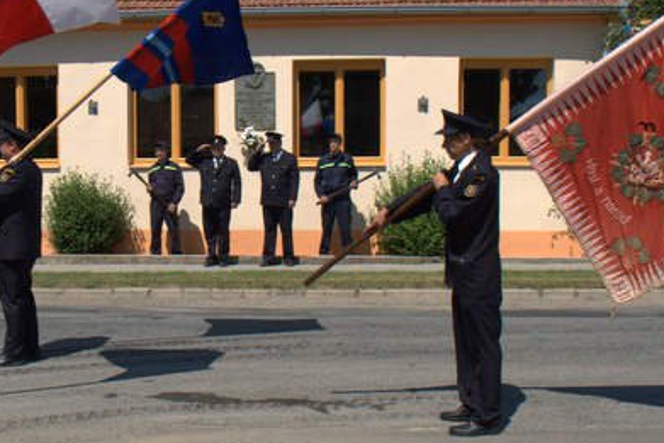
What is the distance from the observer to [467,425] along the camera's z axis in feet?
22.5

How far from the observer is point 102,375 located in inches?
340

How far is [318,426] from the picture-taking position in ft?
23.2

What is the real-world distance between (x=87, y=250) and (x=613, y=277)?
40.3ft

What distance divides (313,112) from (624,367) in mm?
10445

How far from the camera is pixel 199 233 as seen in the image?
60.6ft

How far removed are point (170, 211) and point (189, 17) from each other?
915cm

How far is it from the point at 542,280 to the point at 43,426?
8842mm

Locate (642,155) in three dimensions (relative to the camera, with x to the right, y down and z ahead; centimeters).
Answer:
(195, -42, 706)

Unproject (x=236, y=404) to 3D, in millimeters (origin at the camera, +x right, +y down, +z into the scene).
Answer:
(-676, 1302, 7678)

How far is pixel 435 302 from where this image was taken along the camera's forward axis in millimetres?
13365

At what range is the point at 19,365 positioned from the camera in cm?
901

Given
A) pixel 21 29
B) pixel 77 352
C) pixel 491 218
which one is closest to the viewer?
pixel 491 218

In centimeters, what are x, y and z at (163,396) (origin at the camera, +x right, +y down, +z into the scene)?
(-124, 129, 792)

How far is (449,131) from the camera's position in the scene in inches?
268

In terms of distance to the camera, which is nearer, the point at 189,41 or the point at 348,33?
the point at 189,41

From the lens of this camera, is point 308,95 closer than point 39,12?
No

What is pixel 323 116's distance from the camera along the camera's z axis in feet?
61.3

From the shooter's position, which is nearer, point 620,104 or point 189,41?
point 620,104

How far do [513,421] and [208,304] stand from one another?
666 cm

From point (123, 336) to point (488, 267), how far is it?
16.1 feet

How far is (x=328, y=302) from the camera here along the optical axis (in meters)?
13.3

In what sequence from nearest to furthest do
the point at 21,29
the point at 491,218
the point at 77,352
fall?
the point at 491,218 < the point at 21,29 < the point at 77,352
